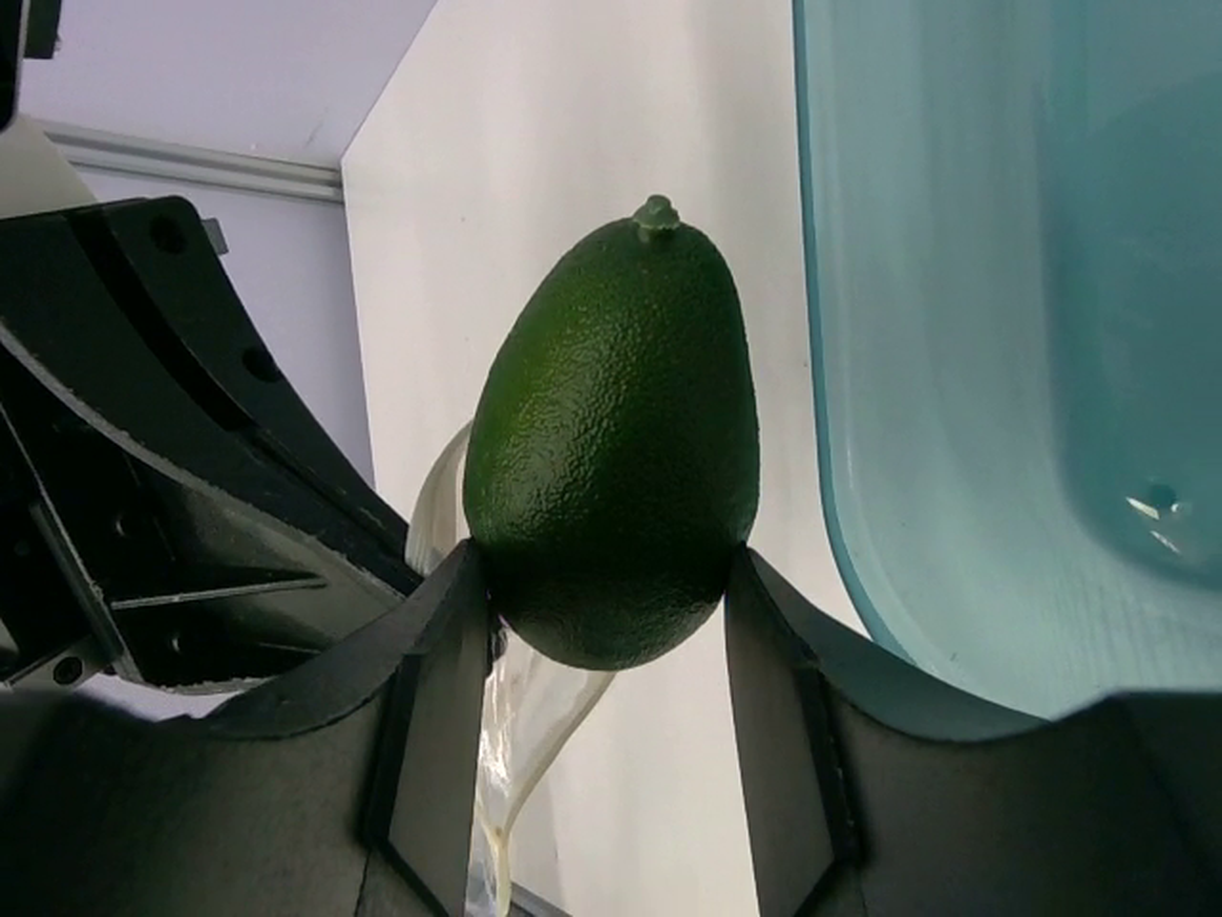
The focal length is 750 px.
the lime-green round fruit long side - 7.9 centimeters.
the lime-green round fruit width, estimated - 5.0 centimeters.
